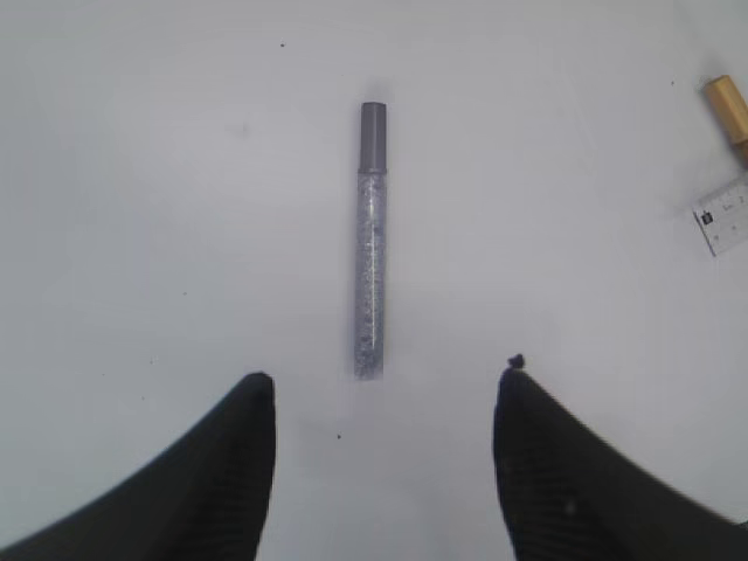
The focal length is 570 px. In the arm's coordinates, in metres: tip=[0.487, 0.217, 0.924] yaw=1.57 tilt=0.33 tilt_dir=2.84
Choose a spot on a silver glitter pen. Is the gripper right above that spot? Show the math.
Silver glitter pen: at (372, 164)
Going straight down, the gripper lands at: (348, 315)
Offset right in the image ≈ 0.010 m
Offset up in the image ≈ 0.071 m
Image right, in the arm's axes = (cos(yaw), sin(yaw)) = (cos(1.57), sin(1.57)) = (0.001, 1.000)
Image up, in the arm's axes = (-sin(yaw), cos(yaw)) = (-1.000, 0.001)
Move = offset right · image right + offset up · image up = 0.010 · (0.001, 1.000) + 0.071 · (-1.000, 0.001) = (-0.071, 0.010) m
New position = tip + move = (0.487, 0.217) + (-0.071, 0.010) = (0.416, 0.227) m
Distance to move = √((-0.071)² + 0.010²) = 0.072 m
Lined up (within 0.02 m)? 0.072 ≥ 0.02, so no
